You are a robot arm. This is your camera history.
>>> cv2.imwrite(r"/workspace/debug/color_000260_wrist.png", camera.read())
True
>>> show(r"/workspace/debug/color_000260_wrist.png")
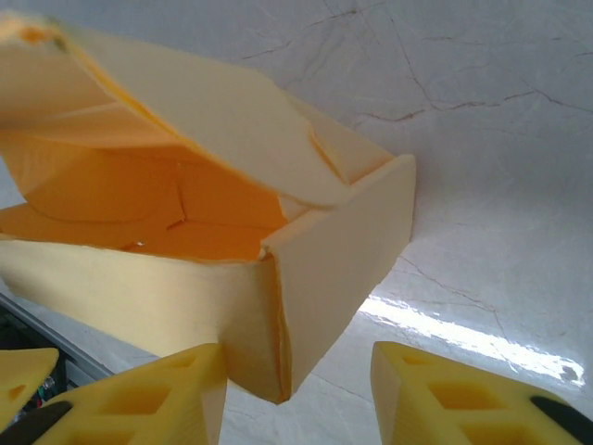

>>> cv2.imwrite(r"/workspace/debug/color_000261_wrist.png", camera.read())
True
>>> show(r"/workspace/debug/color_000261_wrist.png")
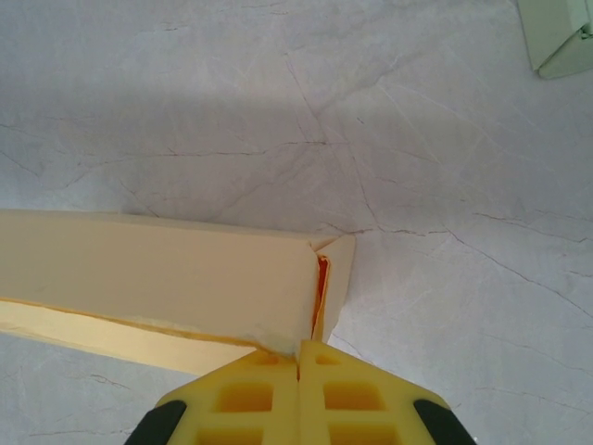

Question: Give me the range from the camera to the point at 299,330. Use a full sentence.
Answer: Relative to the camera, the point at 299,330 sits at a depth of 8.3 cm.

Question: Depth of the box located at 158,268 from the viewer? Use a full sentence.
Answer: From the viewpoint of this photo, the box located at 158,268 is 10.0 cm away.

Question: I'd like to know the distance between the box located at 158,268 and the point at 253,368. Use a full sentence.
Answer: Going straight from the box located at 158,268 to the point at 253,368 covers 4.1 cm.

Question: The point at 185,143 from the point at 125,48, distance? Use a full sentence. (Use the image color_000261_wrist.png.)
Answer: The point at 125,48 lies at a distance from the point at 185,143 of about 8.0 cm.

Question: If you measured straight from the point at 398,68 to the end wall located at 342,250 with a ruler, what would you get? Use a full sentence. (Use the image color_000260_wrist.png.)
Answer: From the point at 398,68 to the end wall located at 342,250 it is 9.5 cm.

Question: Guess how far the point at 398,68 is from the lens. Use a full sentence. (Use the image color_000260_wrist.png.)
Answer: In camera coordinates, the point at 398,68 has a depth of 15.5 cm.

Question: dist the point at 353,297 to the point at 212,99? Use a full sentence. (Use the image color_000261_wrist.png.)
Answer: The Euclidean distance from the point at 353,297 to the point at 212,99 measures 14.7 cm.

